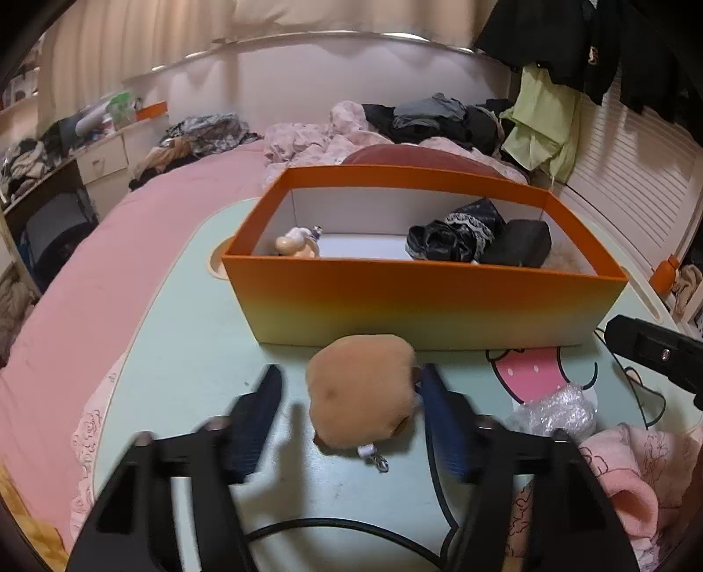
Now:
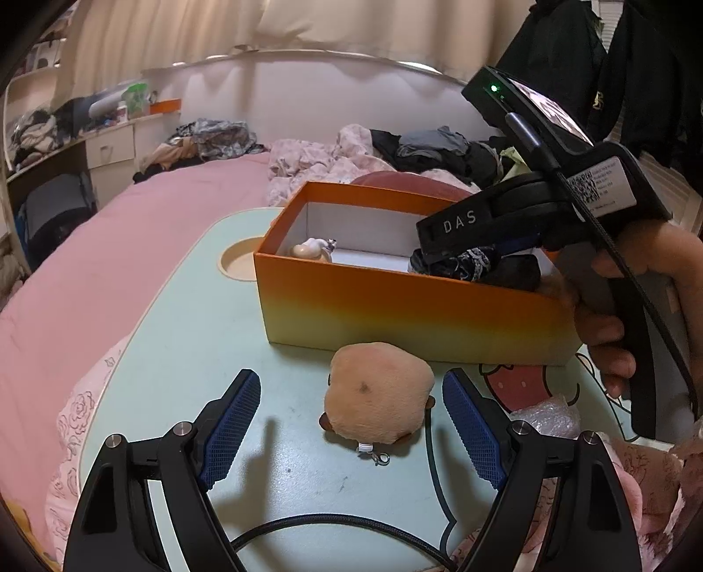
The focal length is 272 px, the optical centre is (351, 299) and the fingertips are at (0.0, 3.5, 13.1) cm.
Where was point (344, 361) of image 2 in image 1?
[325, 361]
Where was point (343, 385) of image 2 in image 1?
[324, 389]
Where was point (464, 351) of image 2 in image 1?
[466, 337]
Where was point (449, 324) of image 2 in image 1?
[443, 311]
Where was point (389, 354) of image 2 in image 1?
[372, 349]
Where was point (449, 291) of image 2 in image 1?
[442, 276]
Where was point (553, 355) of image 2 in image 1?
[568, 334]
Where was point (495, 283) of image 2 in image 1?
[495, 262]
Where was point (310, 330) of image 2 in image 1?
[296, 328]
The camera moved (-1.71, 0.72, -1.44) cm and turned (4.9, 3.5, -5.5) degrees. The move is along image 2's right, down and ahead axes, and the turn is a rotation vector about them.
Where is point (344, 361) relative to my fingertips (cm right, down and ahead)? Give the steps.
Same point in image 1: (325, 361)
Lens distortion: small
Corrected for the turn = (325, 361) rotated by (-4.9, -3.5, 5.5) degrees = (300, 383)
Shift in x = 300 - 344 = -44 px
Pixels from centre = 300 - 351 = -51 px
Depth = (focal length * move right - pixels from centre * move ahead) / shift = (272 * (-1.71) - (-51) * (-1.44)) / (-44) = (-465.12 - 73.44) / (-44) = -538.56 / (-44) = 12.2 cm
Right of the camera = (x - centre x) * depth / focal length = (344 - 351) * 12.2 / 272 = -0.3 cm
Down from the camera = (y - centre y) * depth / focal length = (361 - 299) * 12.2 / 272 = 2.8 cm
From the fingertips = (right, down, depth) - fingertips = (-0.3, 2.8, 12.2) - (0.0, 3.5, 13.1) = (-0.3, -0.7, -0.9) cm
Would closing now pinch that exact spot? yes
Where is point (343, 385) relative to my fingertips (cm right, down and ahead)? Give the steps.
Same point in image 1: (324, 389)
Lens distortion: small
Corrected for the turn = (324, 389) rotated by (-4.9, -3.5, 5.5) degrees = (296, 413)
Shift in x = 296 - 343 = -47 px
Pixels from centre = 296 - 351 = -55 px
Depth = (focal length * move right - pixels from centre * move ahead) / shift = (272 * (-1.71) - (-55) * (-1.44)) / (-47) = (-465.12 - 79.2) / (-47) = -544.32 / (-47) = 11.6 cm
Right of the camera = (x - centre x) * depth / focal length = (343 - 351) * 11.6 / 272 = -0.3 cm
Down from the camera = (y - centre y) * depth / focal length = (385 - 299) * 11.6 / 272 = 3.7 cm
From the fingertips = (right, down, depth) - fingertips = (-0.3, 3.7, 11.6) - (0.0, 3.5, 13.1) = (-0.3, 0.2, -1.5) cm
Would closing now pinch that exact spot? yes
